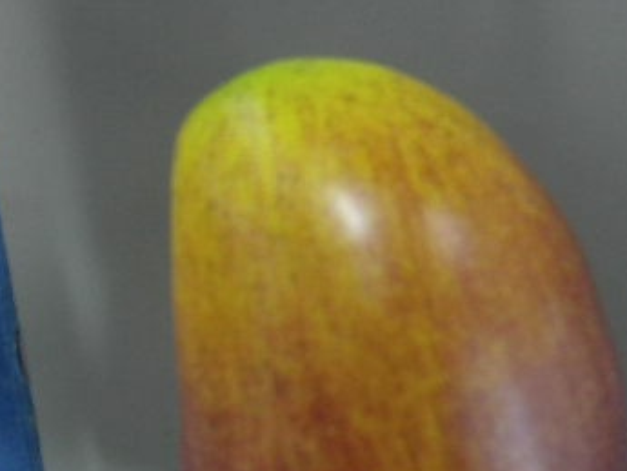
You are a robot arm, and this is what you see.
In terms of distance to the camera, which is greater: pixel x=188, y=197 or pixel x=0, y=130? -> Pixel x=0, y=130
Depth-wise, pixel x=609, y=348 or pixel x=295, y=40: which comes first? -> Pixel x=609, y=348
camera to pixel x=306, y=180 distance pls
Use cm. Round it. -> 11 centimetres
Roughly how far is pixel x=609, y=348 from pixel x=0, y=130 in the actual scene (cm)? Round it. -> 11 centimetres
